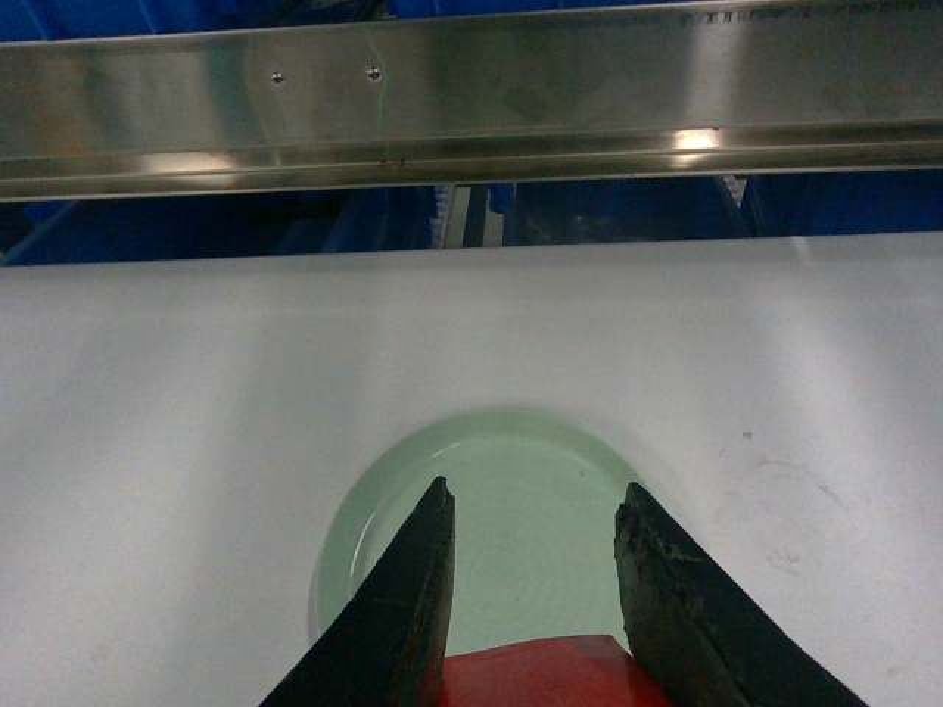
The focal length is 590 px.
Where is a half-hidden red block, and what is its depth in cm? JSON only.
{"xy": [538, 673], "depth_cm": 8.0}
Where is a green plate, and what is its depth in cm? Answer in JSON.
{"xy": [494, 488], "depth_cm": 34.0}
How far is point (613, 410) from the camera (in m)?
0.37
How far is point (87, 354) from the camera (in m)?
0.44
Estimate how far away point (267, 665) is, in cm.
29.5
